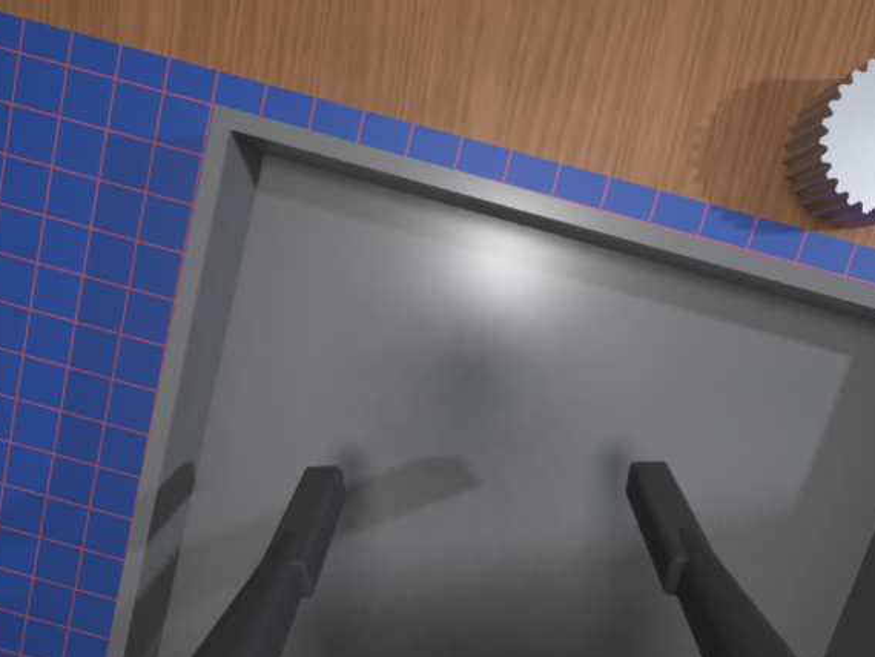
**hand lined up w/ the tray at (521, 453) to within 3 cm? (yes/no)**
yes

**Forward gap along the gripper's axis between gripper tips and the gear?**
4.7 cm

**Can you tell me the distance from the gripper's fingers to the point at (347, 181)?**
10.4 cm

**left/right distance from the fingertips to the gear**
10.4 cm right

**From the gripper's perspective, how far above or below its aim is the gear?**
8.1 cm up

